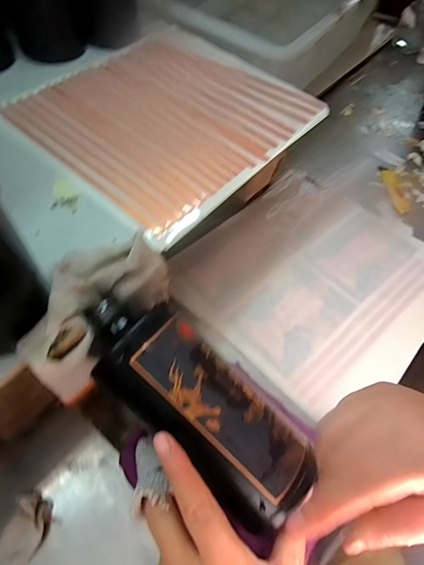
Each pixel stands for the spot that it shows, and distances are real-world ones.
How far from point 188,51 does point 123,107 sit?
145 mm

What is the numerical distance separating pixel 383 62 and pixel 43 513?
0.958 meters

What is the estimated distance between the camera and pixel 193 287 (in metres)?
0.454

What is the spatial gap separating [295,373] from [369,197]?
0.319m

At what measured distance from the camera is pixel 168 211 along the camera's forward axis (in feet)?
1.149

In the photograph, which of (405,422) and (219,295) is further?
(219,295)

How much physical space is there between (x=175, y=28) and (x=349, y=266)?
1.361ft

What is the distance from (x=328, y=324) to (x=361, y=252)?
0.439 ft

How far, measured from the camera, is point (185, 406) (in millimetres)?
247

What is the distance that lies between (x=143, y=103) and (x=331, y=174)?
0.314m

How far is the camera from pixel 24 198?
34.7cm

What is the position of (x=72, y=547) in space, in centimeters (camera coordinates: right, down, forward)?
(-11.7, 22.2, 30.9)

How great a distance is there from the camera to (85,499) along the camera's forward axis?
327 millimetres

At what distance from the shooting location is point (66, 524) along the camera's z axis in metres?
0.318

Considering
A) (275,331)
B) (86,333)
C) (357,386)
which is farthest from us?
(275,331)

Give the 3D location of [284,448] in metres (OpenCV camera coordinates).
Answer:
(0.051, 0.117, 0.257)

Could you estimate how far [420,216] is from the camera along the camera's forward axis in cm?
53.6

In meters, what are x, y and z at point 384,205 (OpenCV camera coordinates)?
(0.259, -0.116, 0.548)

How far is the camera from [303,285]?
467 millimetres

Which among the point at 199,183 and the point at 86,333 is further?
the point at 199,183

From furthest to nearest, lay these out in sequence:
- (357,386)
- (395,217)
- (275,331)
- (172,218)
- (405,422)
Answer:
(395,217) > (275,331) > (357,386) > (172,218) > (405,422)

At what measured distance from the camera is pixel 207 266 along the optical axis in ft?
1.561

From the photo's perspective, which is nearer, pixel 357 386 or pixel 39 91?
pixel 357 386
